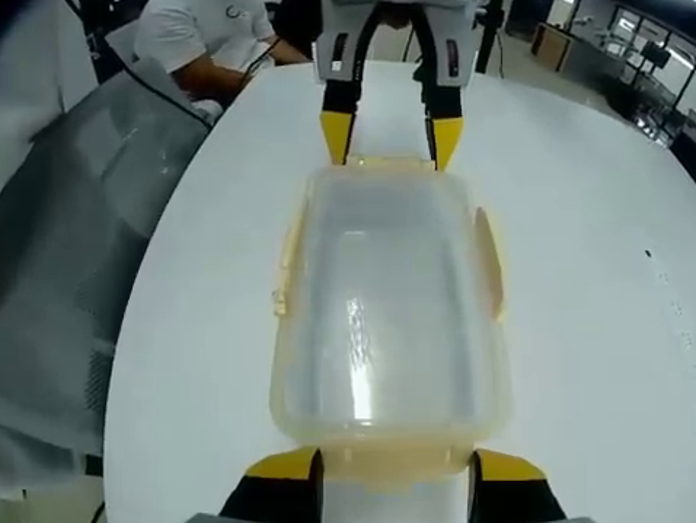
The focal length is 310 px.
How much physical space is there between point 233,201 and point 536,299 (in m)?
0.298

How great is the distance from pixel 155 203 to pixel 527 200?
0.433 m

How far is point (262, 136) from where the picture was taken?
0.368 metres

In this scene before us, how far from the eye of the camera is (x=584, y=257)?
0.820ft

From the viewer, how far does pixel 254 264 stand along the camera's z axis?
249 mm

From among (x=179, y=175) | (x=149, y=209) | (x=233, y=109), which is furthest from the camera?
(x=233, y=109)

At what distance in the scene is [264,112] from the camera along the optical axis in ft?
1.345

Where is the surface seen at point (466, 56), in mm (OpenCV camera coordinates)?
(71, -139, 159)

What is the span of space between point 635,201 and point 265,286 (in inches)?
20.75

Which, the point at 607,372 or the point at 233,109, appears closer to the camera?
the point at 607,372

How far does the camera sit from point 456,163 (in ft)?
1.072

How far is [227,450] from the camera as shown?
16.4cm

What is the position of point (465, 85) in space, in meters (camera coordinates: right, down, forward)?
(0.073, -0.122, 0.172)

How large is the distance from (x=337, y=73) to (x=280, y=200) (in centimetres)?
14.2

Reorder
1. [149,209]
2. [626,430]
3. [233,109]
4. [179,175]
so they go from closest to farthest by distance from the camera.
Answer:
[626,430] < [149,209] < [179,175] < [233,109]

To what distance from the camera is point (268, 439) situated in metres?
0.170

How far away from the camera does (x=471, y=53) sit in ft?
0.517

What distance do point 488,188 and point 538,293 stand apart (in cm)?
13.2

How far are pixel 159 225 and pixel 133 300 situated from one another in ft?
0.292

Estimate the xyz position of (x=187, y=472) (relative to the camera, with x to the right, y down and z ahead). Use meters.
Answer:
(-0.117, 0.137, 0.153)

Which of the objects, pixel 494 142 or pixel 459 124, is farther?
pixel 494 142

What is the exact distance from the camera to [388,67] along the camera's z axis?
1.731ft

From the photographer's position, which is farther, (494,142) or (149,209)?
(494,142)
